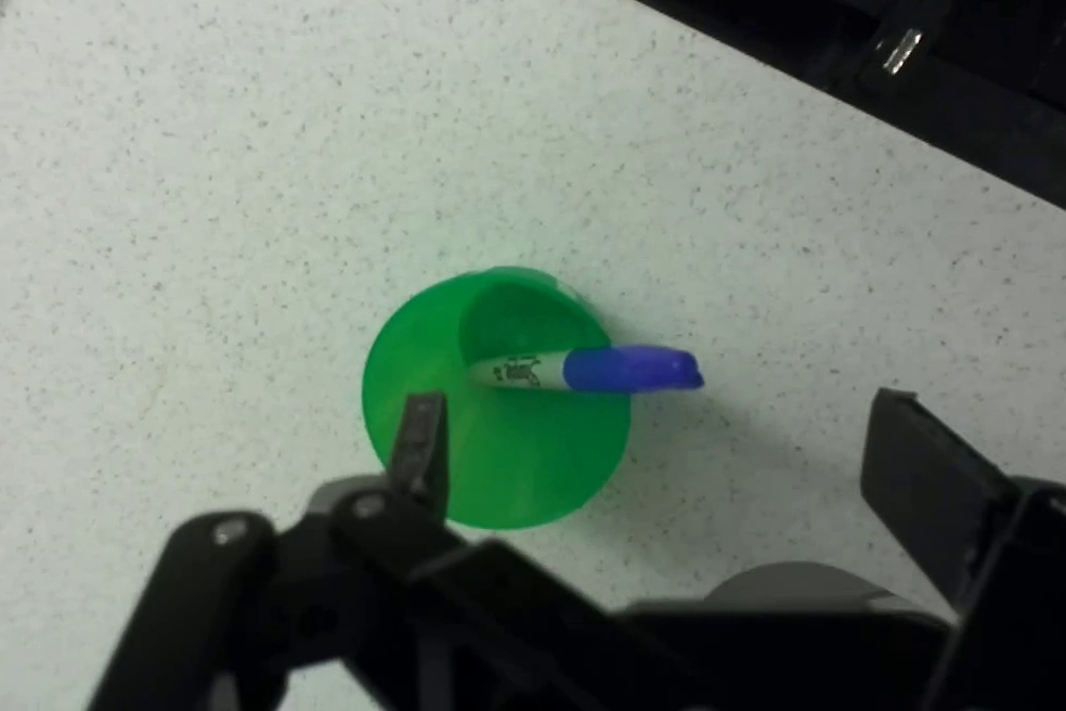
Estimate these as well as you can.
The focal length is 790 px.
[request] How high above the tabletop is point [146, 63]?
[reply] approximately 0.0 cm
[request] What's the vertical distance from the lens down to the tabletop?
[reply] approximately 29.2 cm
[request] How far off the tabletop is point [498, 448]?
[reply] approximately 5.5 cm
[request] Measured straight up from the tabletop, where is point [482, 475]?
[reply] approximately 6.4 cm
